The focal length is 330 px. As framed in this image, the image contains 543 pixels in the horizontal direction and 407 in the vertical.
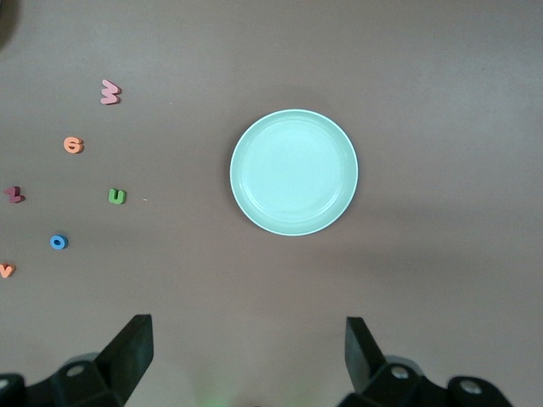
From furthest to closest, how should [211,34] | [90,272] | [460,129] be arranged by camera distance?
[90,272], [460,129], [211,34]

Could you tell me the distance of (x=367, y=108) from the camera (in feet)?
1.665

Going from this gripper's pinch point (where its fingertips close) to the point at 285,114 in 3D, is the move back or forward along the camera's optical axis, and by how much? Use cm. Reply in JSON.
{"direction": "forward", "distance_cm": 32.9}

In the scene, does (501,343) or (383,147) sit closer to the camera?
(383,147)

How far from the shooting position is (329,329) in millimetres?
603

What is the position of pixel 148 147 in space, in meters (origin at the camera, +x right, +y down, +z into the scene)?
(-0.201, -0.091, 0.525)

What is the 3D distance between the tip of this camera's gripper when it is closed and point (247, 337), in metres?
0.485

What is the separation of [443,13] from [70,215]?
2.191 feet

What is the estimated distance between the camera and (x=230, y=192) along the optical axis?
21.34 inches

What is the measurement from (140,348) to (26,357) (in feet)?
2.239

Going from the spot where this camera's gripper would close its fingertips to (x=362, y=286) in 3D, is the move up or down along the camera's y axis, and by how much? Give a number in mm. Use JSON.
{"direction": "down", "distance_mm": 85}

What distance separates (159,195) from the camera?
544mm

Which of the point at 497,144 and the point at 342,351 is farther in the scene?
the point at 342,351

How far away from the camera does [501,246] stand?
561 mm

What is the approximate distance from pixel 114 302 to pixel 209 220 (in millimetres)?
240

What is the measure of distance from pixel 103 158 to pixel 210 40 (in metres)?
0.253

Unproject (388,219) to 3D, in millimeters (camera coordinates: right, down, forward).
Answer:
(192, 24, 551)

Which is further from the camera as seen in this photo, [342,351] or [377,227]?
[342,351]

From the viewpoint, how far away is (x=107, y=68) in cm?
49.5

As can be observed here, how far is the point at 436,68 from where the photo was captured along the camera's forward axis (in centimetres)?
49.3

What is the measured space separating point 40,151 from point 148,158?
17.7cm

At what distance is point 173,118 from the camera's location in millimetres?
513

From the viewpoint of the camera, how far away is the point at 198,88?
502 millimetres

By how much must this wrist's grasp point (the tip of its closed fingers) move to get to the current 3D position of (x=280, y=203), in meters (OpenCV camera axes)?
(0.022, -0.061, 0.378)

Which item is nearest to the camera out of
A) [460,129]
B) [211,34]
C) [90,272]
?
[211,34]

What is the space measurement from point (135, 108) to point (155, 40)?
107mm

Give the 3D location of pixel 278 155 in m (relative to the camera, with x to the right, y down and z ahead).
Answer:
(0.008, -0.078, 0.522)
